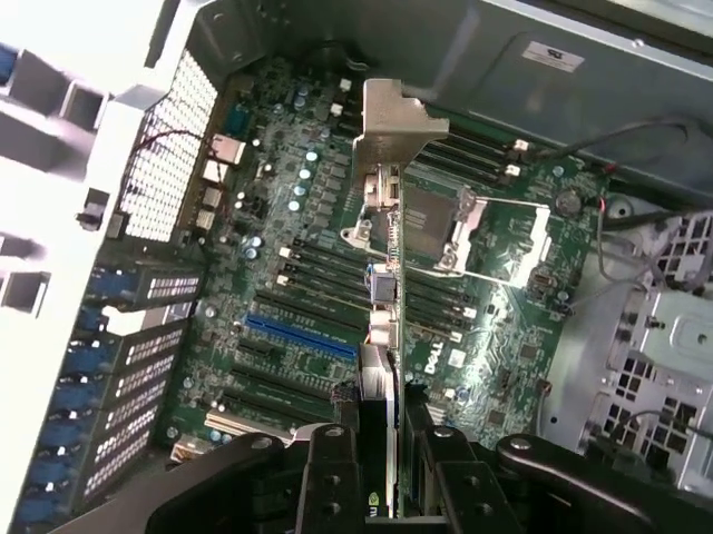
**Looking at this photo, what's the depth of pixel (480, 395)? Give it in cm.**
35.0 centimetres

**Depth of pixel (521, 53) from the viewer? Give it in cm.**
24.8 centimetres

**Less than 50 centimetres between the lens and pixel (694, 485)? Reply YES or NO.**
YES

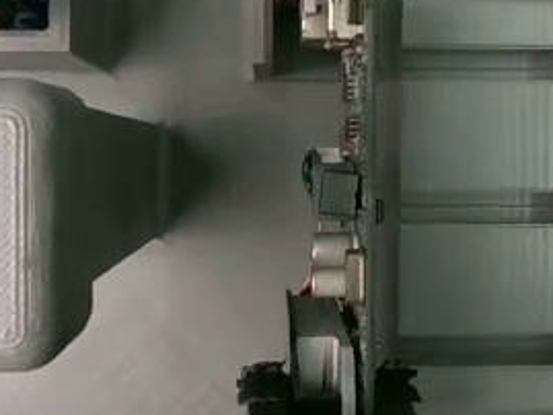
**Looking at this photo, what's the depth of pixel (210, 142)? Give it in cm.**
21.9 centimetres

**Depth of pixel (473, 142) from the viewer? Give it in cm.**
22.0 centimetres

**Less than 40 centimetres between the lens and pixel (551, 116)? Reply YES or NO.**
YES

